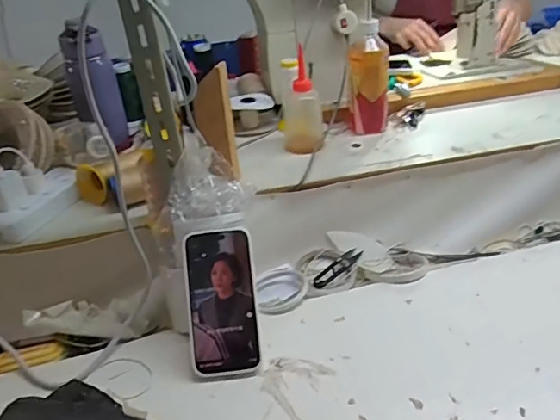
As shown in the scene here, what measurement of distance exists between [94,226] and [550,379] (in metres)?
0.608

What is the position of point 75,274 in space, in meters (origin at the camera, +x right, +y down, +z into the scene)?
(-0.286, 0.091, 0.709)

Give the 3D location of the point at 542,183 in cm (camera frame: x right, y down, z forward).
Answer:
(42.7, -4.3, 82.6)

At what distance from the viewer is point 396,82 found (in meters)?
1.035

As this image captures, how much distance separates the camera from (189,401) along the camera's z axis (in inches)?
21.82

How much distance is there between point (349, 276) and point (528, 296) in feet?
0.778

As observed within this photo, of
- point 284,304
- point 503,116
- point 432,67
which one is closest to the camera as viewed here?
point 284,304

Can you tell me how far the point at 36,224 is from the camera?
0.710 meters

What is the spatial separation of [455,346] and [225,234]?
302 millimetres

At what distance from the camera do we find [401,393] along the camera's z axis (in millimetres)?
554

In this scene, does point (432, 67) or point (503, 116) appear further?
point (432, 67)

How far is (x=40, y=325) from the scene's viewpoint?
2.193 ft

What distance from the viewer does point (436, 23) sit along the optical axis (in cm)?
125.8

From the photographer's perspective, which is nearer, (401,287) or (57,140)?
(401,287)

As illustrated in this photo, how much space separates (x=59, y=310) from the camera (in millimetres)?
678

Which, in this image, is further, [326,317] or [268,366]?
[326,317]

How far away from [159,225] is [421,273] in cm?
36.4

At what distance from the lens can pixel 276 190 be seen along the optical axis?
0.756m

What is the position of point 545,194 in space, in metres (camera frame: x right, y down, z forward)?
(0.435, -0.026, 0.830)

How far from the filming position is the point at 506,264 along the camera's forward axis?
71.1cm

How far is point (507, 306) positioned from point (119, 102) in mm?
703

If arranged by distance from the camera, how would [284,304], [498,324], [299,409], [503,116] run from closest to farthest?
1. [299,409]
2. [498,324]
3. [284,304]
4. [503,116]

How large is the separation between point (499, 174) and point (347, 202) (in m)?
0.248
